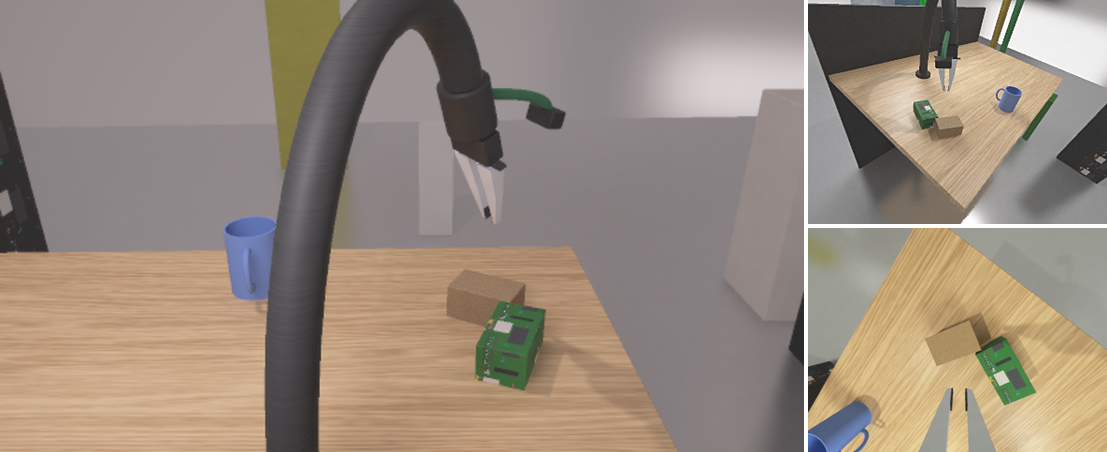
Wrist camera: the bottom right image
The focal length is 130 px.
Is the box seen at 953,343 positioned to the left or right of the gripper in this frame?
Left.
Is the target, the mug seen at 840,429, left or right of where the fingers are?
Left.
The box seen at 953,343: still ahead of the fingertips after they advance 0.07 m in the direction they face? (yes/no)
Yes.
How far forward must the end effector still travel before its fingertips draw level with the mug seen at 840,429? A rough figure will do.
Approximately 6 cm.
